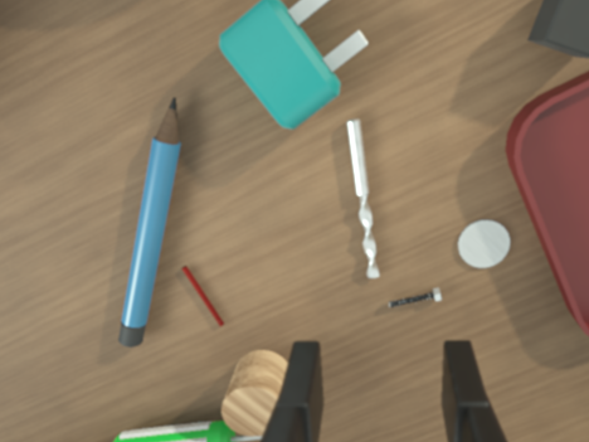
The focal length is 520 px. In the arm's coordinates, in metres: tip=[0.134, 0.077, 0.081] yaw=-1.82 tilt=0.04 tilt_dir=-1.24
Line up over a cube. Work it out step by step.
Cube: pixel (574, 19)
Spot straight below the gripper: (371, 208)
Error right in the picture ≈ 0.077 m
Error up in the picture ≈ 0.082 m
Picture right, in the arm's axes = (cos(yaw), sin(yaw)) = (cos(-1.82), sin(-1.82)) = (-0.247, -0.969)
Picture up, in the arm's axes = (-sin(yaw), cos(yaw)) = (0.969, -0.247)
Move = error right × picture right + error up × picture up = 0.077 × (-0.247, -0.969) + 0.082 × (0.969, -0.247) = (0.060, -0.095) m
New position = tip + move = (0.134, 0.077) + (0.060, -0.095) = (0.194, -0.018) m
Distance to move = √(0.060² + (-0.095)²) = 0.112 m
Lined up before the move (within 0.02 m)? 0.112 ≥ 0.02, so no
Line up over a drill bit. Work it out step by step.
Drill bit: pixel (363, 190)
Spot straight below the gripper: (371, 208)
Error right in the picture ≈ -0.004 m
Error up in the picture ≈ 0.010 m
Picture right, in the arm's axes = (cos(yaw), sin(yaw)) = (cos(-1.82), sin(-1.82)) = (-0.247, -0.969)
Picture up, in the arm's axes = (-sin(yaw), cos(yaw)) = (0.969, -0.247)
Move = error right × picture right + error up × picture up = -0.004 × (-0.247, -0.969) + 0.010 × (0.969, -0.247) = (0.011, 0.001) m
New position = tip + move = (0.134, 0.077) + (0.011, 0.001) = (0.145, 0.078) m
Distance to move = √(0.011² + 0.001²) = 0.011 m
Lined up before the move (within 0.02 m)? 0.011 < 0.02, so yes
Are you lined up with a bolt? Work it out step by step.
Bolt: pixel (417, 299)
Spot straight below the gripper: (371, 208)
Error right in the picture ≈ 0.021 m
Error up in the picture ≈ -0.046 m
Picture right, in the arm's axes = (cos(yaw), sin(yaw)) = (cos(-1.82), sin(-1.82)) = (-0.247, -0.969)
Picture up, in the arm's axes = (-sin(yaw), cos(yaw)) = (0.969, -0.247)
Move = error right × picture right + error up × picture up = 0.021 × (-0.247, -0.969) + (-0.046) × (0.969, -0.247) = (-0.050, -0.009) m
New position = tip + move = (0.134, 0.077) + (-0.050, -0.009) = (0.084, 0.068) m
Distance to move = √((-0.050)² + (-0.009)²) = 0.051 m
Lined up (within 0.02 m)? 0.051 ≥ 0.02, so no
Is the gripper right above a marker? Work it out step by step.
Marker: pixel (150, 228)
Spot straight below the gripper: (371, 208)
Error right in the picture ≈ -0.101 m
Error up in the picture ≈ -0.003 m
Picture right, in the arm's axes = (cos(yaw), sin(yaw)) = (cos(-1.82), sin(-1.82)) = (-0.247, -0.969)
Picture up, in the arm's axes = (-sin(yaw), cos(yaw)) = (0.969, -0.247)
Move = error right × picture right + error up × picture up = -0.101 × (-0.247, -0.969) + (-0.003) × (0.969, -0.247) = (0.022, 0.099) m
New position = tip + move = (0.134, 0.077) + (0.022, 0.099) = (0.156, 0.176) m
Distance to move = √(0.022² + 0.099²) = 0.101 m
Lined up (within 0.02 m)? 0.101 ≥ 0.02, so no
